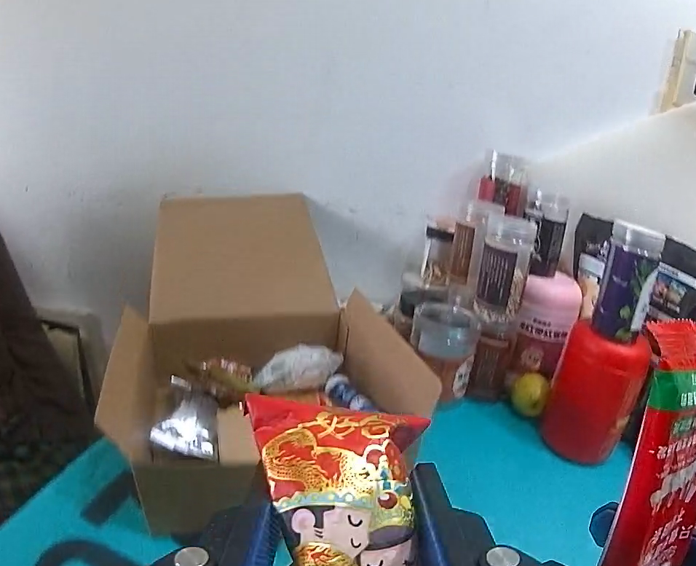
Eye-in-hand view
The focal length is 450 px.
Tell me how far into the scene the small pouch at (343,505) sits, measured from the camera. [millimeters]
87 mm from the camera.
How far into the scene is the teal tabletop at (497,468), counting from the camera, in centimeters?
It's 42.5 cm away.
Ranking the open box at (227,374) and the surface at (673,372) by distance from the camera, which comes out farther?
The open box at (227,374), I'd say.
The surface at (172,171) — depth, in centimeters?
The camera is 74.2 cm from the surface at (172,171).
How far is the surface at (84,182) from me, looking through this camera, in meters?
0.790 m or so.
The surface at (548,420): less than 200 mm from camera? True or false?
False.
